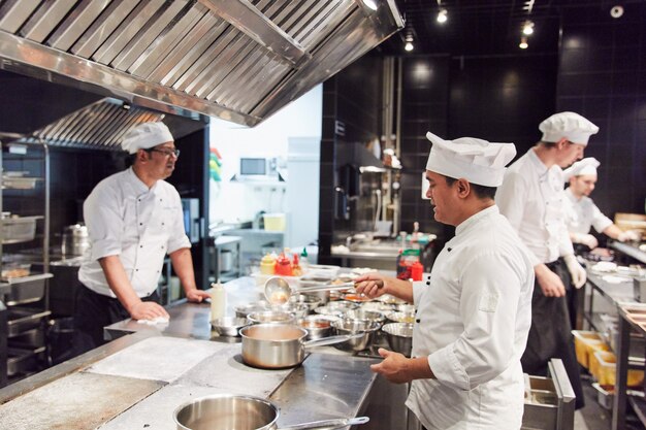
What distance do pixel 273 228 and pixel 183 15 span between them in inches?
231

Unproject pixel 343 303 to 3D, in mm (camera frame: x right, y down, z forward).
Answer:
(104, 457, 2893)

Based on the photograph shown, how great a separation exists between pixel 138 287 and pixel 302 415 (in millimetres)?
1617

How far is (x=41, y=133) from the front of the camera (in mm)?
4680

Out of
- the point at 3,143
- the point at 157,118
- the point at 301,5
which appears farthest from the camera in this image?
the point at 157,118

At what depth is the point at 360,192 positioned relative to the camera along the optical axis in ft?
21.9

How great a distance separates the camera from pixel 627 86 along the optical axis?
6316 millimetres

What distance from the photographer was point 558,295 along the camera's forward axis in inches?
126

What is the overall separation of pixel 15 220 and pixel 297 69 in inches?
110

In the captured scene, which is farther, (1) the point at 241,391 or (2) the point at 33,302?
(2) the point at 33,302

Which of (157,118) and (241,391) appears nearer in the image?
(241,391)

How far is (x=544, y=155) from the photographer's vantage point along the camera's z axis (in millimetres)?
3402

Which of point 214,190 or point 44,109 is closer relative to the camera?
point 44,109

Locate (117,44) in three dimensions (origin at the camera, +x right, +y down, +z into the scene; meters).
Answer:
(-0.61, -0.51, 1.67)

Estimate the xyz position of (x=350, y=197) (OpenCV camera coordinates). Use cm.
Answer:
(30, -19, 616)

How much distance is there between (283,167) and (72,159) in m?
3.12

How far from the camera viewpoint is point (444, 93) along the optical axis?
26.9 ft

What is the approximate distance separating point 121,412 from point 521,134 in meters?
8.11

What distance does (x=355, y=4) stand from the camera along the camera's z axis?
232 centimetres

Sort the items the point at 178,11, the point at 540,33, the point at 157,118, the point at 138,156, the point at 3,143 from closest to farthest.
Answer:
the point at 178,11
the point at 138,156
the point at 3,143
the point at 157,118
the point at 540,33

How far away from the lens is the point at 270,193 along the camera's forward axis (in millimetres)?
8391

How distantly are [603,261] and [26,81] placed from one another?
519 cm

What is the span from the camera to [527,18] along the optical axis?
21.0ft
